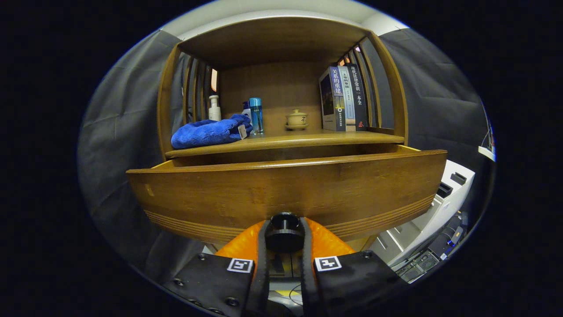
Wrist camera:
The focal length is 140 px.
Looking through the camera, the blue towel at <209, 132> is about 25.7 cm away.
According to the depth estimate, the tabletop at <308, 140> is 25.1 cm from the camera.
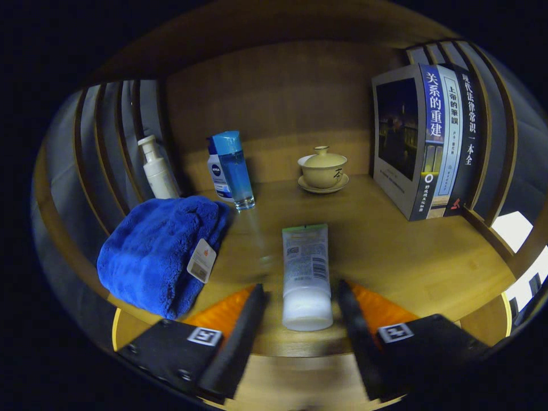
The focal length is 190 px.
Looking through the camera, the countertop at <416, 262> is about 14.8 cm away.
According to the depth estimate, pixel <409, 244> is 17.4 cm from the camera.
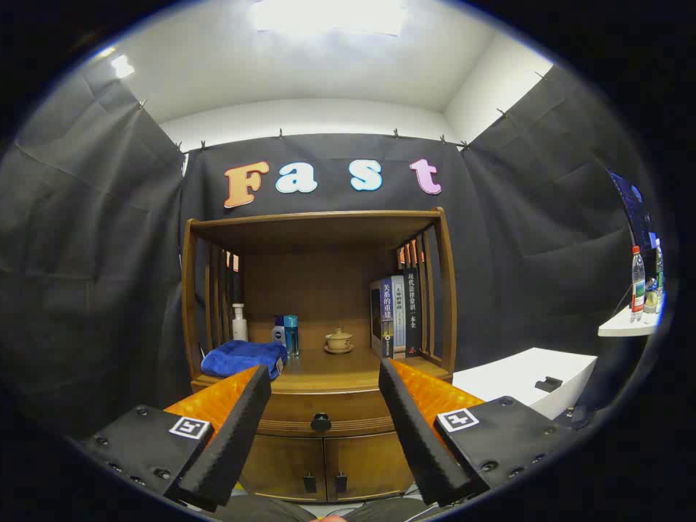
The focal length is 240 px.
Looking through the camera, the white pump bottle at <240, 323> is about 64.2 cm away.
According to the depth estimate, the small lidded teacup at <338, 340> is 69.0 cm from the camera.
